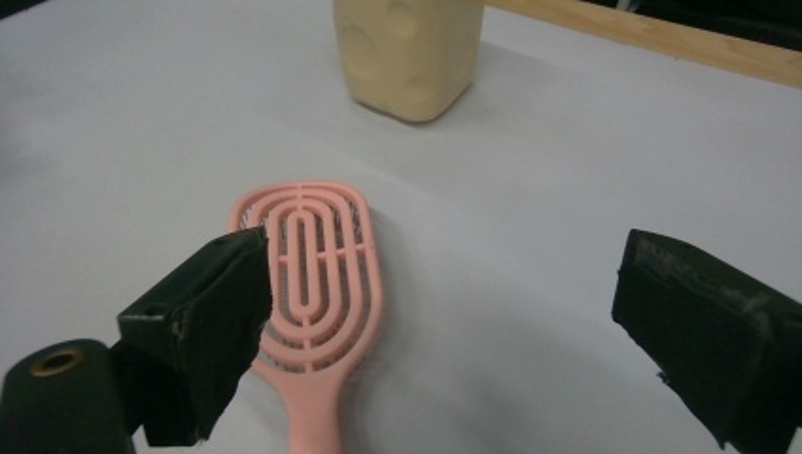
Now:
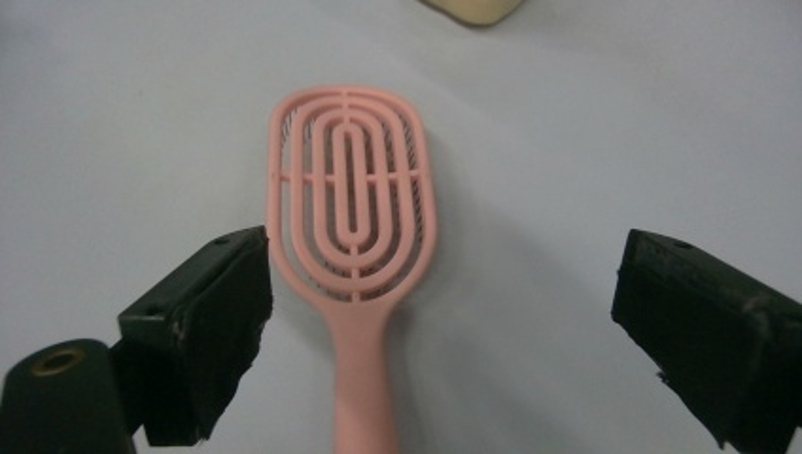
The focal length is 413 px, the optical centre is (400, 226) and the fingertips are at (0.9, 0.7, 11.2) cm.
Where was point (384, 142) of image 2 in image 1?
[333, 223]
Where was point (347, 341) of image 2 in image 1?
[301, 412]
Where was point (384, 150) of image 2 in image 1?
[333, 229]
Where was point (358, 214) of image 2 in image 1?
[309, 289]
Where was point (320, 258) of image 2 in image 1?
[274, 333]
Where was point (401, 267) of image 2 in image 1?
[352, 333]
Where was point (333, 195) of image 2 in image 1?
[286, 274]
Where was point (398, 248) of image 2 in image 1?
[347, 316]
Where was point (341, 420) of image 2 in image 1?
out of view
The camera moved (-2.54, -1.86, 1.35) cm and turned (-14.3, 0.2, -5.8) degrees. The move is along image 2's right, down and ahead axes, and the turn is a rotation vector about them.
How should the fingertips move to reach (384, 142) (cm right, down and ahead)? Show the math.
Match in image 1: (333, 223)
Lens distortion: small
With the camera's turn undone = (333, 223) rotated by (14.3, -0.2, 5.8) degrees = (335, 110)
Shift in x = 335 - 384 = -49 px
Pixels from centre = 335 - 400 = -65 px
Depth = (focal length * move right - pixels from centre * move ahead) / shift = (413 * (-2.54) - (-65) * 1.35) / (-49) = (-1049.02 - (-87.75)) / (-49) = -961.27 / (-49) = 19.6 cm
Right of the camera = (x - centre x) * depth / focal length = (384 - 400) * 19.6 / 413 = -0.8 cm
Down from the camera = (y - centre y) * depth / focal length = (142 - 226) * 19.6 / 413 = -4.0 cm
Offset = (right, down, depth) - fingertips = (-0.8, -4.0, 19.6) - (0.9, 0.7, 11.2) = (-1.7, -4.7, 8.4) cm
Between the fingers? no
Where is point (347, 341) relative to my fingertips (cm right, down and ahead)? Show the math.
Match in image 1: (301, 412)
Lens distortion: small
With the camera's turn undone = (301, 412) rotated by (14.3, -0.2, 5.8) degrees = (295, 289)
Shift in x = 295 - 347 = -52 px
Pixels from centre = 295 - 400 = -105 px
Depth = (focal length * move right - pixels from centre * move ahead) / shift = (413 * (-2.54) - (-105) * 1.35) / (-52) = (-1049.02 - (-141.75)) / (-52) = -907.27 / (-52) = 17.4 cm
Right of the camera = (x - centre x) * depth / focal length = (347 - 400) * 17.4 / 413 = -2.2 cm
Down from the camera = (y - centre y) * depth / focal length = (341 - 226) * 17.4 / 413 = 4.8 cm
Offset = (right, down, depth) - fingertips = (-2.2, 4.8, 17.4) - (0.9, 0.7, 11.2) = (-3.1, 4.1, 6.2) cm
Between the fingers? no
